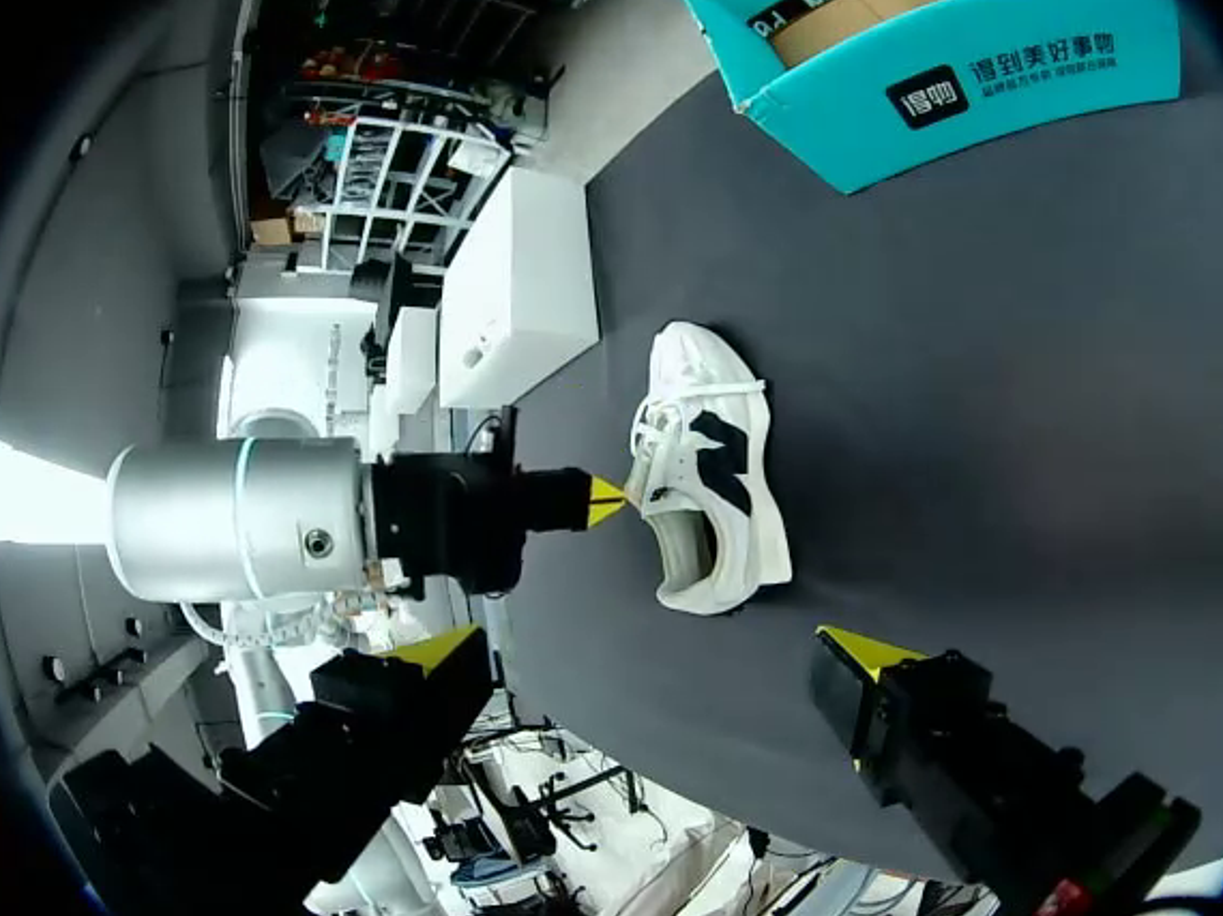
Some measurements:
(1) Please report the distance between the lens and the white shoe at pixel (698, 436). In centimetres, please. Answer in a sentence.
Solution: In camera coordinates, the white shoe at pixel (698, 436) has a depth of 39.3cm.
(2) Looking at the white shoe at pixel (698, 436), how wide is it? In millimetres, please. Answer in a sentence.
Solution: To fit around the white shoe at pixel (698, 436), the fingers should spread 126mm.
